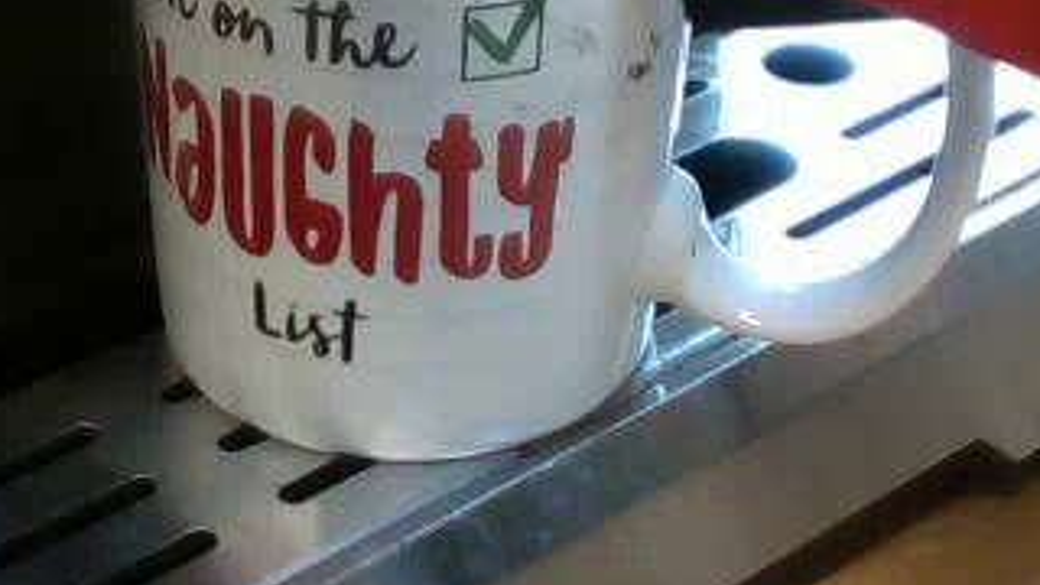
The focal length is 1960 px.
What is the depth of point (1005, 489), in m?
0.365
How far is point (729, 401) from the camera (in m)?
0.306
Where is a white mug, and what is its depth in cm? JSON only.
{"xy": [411, 82], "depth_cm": 25.0}
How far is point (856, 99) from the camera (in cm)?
37.0
